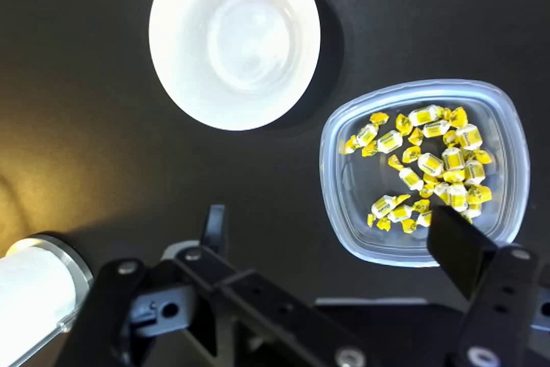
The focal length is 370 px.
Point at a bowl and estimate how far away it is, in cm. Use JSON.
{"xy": [234, 101], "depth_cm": 39.9}
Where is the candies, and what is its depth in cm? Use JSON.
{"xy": [453, 158], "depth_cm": 36.9}
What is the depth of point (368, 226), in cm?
41.8
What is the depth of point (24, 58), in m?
0.49
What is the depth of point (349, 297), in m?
0.46
